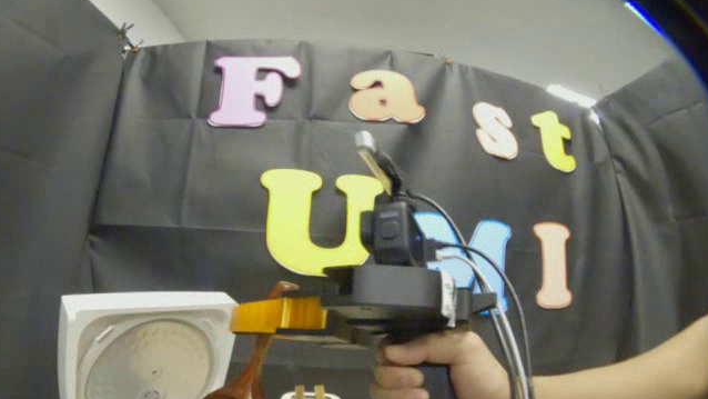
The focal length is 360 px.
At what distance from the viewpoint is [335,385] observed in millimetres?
892

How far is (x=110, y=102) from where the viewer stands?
94.2 centimetres

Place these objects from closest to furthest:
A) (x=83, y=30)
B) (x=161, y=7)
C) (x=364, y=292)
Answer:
(x=364, y=292), (x=83, y=30), (x=161, y=7)

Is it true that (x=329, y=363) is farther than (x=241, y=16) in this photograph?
No

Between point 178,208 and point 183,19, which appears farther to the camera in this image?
point 183,19

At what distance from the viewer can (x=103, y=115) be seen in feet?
2.966

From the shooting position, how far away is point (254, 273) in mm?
930

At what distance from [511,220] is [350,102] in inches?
27.12

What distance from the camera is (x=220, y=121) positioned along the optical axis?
105.4 centimetres

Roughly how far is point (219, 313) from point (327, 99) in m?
0.929

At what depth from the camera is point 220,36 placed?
2.509m

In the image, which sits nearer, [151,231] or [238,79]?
[151,231]

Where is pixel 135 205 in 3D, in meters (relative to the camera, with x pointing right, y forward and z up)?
(-0.623, 0.888, 0.003)

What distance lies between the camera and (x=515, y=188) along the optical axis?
1200 millimetres

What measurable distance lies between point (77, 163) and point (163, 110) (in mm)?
360

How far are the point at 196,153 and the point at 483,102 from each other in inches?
42.10

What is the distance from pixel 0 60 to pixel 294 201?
3.010ft

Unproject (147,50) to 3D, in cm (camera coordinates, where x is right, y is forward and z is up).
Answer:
(-69.1, 107.8, 69.3)

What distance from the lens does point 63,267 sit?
669mm

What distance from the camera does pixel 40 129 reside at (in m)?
0.624

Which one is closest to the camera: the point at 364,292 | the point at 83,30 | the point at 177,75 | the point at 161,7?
the point at 364,292

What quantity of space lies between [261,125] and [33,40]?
750 mm

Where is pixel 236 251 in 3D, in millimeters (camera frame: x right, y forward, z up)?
(-325, 935, -163)
